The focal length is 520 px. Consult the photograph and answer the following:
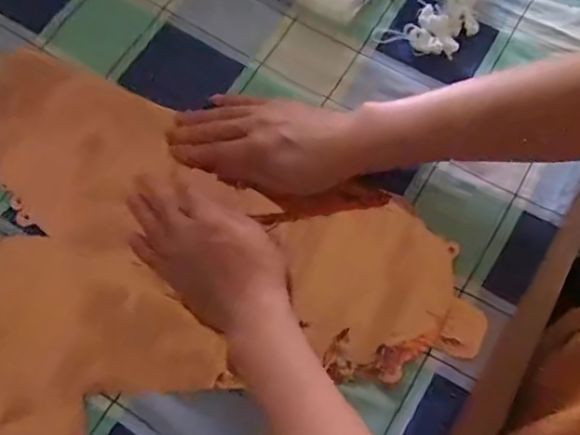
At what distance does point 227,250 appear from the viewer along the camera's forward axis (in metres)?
0.38

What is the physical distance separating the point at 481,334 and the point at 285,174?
19.2 cm

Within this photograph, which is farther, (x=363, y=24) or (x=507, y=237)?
(x=363, y=24)

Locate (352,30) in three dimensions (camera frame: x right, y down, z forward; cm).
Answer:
(5.7, -16.9, 46.5)

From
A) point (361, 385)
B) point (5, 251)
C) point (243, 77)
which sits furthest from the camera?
point (243, 77)

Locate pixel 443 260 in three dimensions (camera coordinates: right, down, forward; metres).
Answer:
(0.121, 0.034, 0.401)

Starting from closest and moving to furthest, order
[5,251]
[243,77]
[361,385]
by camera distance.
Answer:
[361,385], [5,251], [243,77]

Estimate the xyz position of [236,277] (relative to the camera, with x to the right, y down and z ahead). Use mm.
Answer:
(-37, 42, 372)

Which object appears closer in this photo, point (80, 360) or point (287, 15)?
point (80, 360)

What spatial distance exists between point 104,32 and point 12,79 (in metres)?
0.09

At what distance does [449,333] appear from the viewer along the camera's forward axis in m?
0.39

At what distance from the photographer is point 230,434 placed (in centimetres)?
36.9

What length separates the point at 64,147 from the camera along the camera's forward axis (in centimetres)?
43.4

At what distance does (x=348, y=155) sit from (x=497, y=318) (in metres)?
0.17

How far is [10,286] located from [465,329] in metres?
0.35

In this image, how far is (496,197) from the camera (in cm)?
41.8

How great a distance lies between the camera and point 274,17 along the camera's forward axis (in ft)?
1.55

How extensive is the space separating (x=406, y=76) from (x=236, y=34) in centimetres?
15.8

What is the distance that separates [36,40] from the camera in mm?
485

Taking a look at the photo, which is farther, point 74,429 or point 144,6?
point 144,6

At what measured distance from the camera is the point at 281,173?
0.41 meters

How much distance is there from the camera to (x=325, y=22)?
466 millimetres

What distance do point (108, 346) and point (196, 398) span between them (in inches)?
3.02
